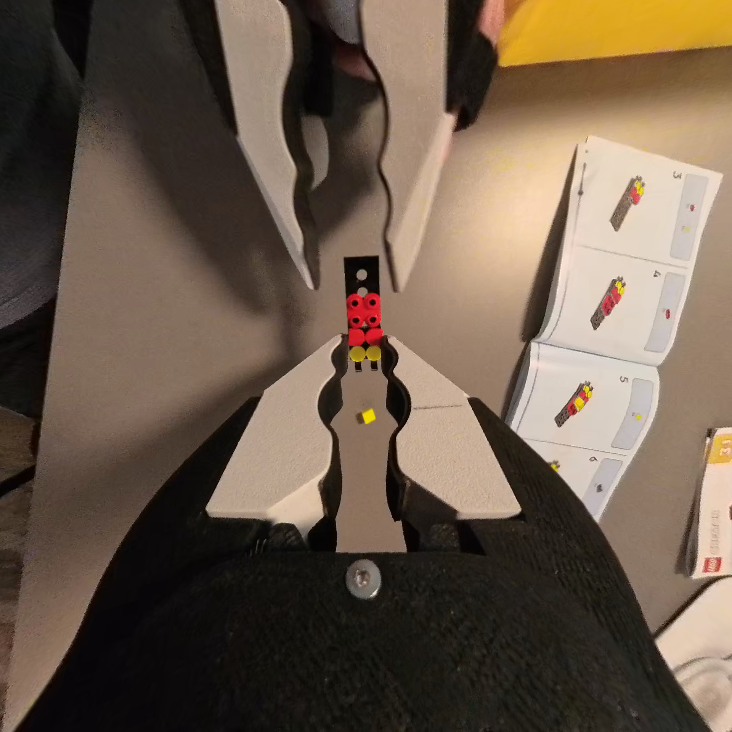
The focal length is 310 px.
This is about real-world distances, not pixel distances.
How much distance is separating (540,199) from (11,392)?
50.8 cm

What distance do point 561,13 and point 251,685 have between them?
0.25 metres

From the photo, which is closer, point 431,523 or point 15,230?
point 431,523

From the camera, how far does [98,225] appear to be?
0.18m

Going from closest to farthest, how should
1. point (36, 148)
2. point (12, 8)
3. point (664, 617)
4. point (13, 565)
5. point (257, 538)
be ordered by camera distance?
1. point (257, 538)
2. point (12, 8)
3. point (36, 148)
4. point (664, 617)
5. point (13, 565)

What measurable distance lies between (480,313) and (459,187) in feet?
0.27

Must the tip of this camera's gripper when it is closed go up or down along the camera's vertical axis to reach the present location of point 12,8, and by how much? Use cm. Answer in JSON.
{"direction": "up", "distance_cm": 18.2}

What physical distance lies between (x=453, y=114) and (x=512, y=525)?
12.1 cm

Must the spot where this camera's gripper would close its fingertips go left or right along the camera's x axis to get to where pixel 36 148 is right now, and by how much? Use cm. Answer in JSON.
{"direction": "left", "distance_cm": 22.1}

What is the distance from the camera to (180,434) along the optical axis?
0.686ft

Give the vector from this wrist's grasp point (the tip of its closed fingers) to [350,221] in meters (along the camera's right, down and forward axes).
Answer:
(-0.009, -0.077, 0.040)

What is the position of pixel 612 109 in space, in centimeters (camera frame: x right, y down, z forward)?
(15.5, -16.1, 19.3)

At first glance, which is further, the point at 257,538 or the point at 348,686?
the point at 257,538

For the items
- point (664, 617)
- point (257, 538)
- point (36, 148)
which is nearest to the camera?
point (257, 538)

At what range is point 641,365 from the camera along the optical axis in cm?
22.7

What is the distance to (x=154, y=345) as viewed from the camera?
0.20 meters

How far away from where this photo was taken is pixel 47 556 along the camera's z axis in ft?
0.71

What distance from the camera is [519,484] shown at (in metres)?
0.07

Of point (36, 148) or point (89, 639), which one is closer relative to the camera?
point (89, 639)

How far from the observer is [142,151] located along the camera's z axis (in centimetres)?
17.5

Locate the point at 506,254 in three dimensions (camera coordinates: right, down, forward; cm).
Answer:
(9.4, -7.4, 20.6)

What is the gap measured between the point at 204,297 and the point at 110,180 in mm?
79

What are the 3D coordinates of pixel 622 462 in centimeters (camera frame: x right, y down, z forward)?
(19.7, 7.4, 23.6)

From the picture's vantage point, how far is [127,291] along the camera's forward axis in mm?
189

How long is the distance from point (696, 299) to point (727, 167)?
87 millimetres

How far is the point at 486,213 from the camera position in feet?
0.65

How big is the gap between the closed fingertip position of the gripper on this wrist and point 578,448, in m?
0.19
